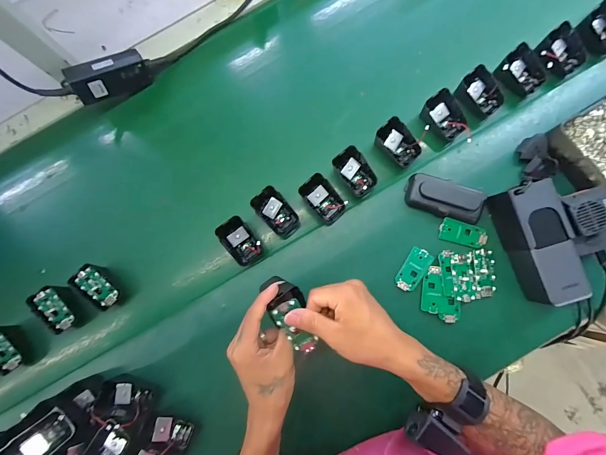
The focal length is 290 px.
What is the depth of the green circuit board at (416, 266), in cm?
41.5
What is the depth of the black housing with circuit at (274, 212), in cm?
43.3
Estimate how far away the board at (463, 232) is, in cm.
41.8
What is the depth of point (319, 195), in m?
0.41
